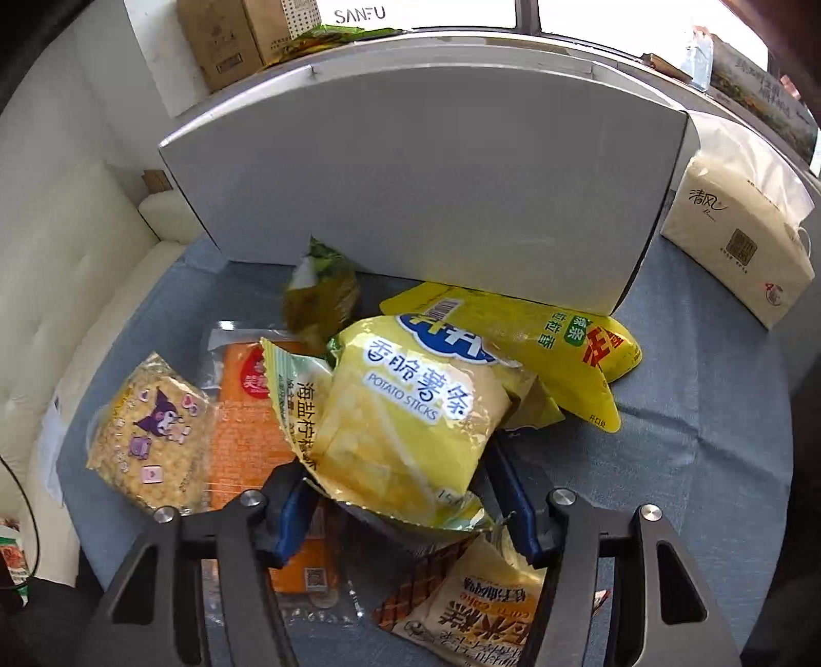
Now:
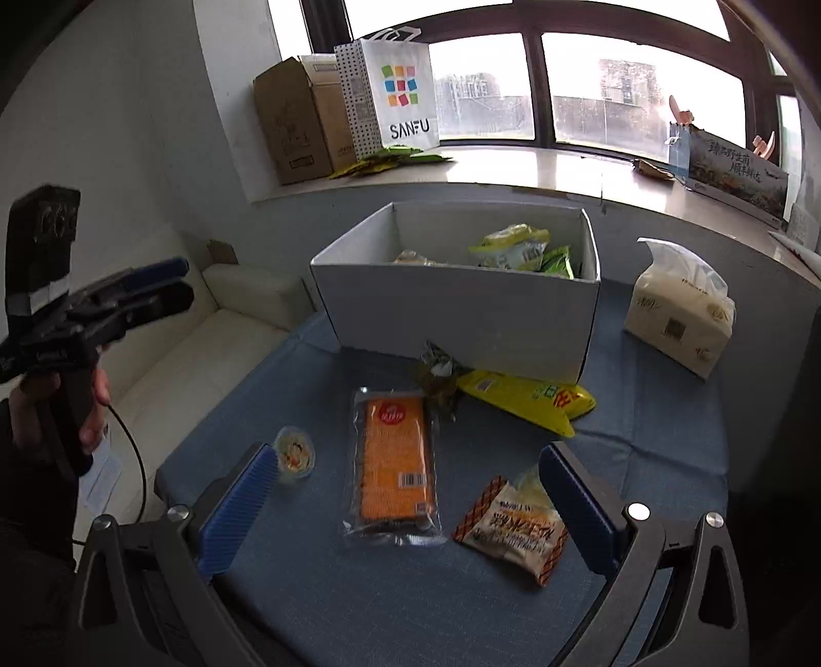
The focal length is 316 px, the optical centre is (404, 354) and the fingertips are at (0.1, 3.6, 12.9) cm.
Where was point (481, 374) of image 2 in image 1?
[436, 290]
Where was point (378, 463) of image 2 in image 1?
[231, 479]
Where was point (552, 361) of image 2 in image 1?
[575, 268]
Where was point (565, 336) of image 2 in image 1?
[611, 215]
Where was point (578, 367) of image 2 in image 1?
[623, 283]
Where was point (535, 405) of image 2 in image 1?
[549, 359]
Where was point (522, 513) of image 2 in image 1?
[508, 606]
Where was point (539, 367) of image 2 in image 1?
[546, 279]
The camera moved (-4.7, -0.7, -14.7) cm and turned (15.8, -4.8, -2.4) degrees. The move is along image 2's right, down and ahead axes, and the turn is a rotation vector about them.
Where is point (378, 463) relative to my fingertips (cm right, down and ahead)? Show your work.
Match in image 1: (231, 479)
Lens distortion: too large to triangulate
Depth ≈ 25.2 cm
Right of the camera ≈ -2.1 cm
Down from the camera ≈ 9.0 cm
From the fingertips = (right, down, depth) − fingertips = (-2.1, 9.0, 25.2) − (0.1, 3.6, 12.9) = (-2.2, 5.4, 12.3) cm
Between the fingers? no
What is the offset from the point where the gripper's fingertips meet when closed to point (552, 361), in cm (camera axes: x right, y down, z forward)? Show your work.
Match in image 1: (575, 268)
Lens distortion: significant, but it mostly cancels in the depth
Without the rotation = (575, 268) rotated by (-15.8, 4.8, 2.4) degrees = (606, 363)
Parallax in x = 606 − 552 = 54 px
Pixels from centre = 606 − 404 = 202 px
Depth = (focal length × move right − pixels from centre × move ahead) ÷ parallax = (316 × (-4.7) − 202 × (-14.7)) ÷ 54 = (-1485.2 − (-2969.4)) ÷ 54 = 1484.2 ÷ 54 = 27.5 cm
Right of the camera ≈ 14.0 cm
Down from the camera ≈ 0.7 cm
From the fingertips = (right, down, depth) − fingertips = (14.0, 0.7, 27.5) − (0.1, 3.6, 12.9) = (13.9, -2.9, 14.6) cm
Between the fingers? no
